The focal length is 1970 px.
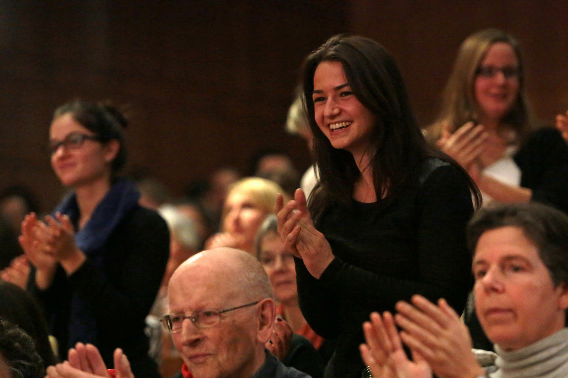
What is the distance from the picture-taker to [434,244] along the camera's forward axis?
4529 mm

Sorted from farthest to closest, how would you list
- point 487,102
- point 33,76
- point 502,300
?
point 33,76
point 487,102
point 502,300

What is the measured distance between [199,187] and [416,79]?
1.99 meters

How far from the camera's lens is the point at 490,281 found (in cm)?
350

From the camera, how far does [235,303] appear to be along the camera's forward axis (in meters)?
4.39

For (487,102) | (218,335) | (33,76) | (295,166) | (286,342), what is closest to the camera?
(218,335)

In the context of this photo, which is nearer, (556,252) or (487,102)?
(556,252)

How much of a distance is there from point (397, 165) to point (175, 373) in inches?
133

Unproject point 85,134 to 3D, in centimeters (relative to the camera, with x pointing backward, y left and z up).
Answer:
(-695, 70, 19)

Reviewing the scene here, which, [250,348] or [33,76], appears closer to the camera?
[250,348]

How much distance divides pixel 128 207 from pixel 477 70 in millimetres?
1315

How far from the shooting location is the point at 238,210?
8.24m

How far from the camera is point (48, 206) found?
12.7 meters

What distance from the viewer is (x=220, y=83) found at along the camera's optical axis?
577 inches

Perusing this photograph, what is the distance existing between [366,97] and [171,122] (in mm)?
9401

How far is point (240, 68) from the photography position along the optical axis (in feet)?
48.7

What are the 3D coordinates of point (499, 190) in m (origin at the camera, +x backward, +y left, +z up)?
(-6.32, -0.69, -0.01)

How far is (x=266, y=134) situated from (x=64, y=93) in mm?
2575

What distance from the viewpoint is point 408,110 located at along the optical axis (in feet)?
15.9

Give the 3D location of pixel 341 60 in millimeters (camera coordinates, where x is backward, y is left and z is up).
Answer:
(-4826, -141, 315)

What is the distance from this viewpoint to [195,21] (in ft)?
47.2

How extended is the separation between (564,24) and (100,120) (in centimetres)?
644

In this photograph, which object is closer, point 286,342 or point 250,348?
point 250,348
